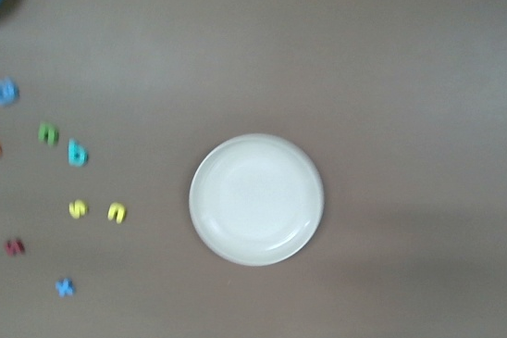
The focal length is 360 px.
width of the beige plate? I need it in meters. Around 0.204 metres
